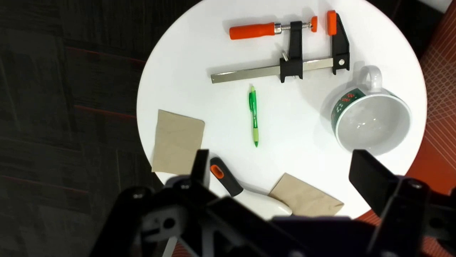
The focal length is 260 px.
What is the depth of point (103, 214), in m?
1.71
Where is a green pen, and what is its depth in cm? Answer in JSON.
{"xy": [252, 95], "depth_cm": 52.4}
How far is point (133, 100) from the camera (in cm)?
129.7
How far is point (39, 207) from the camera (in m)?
1.75
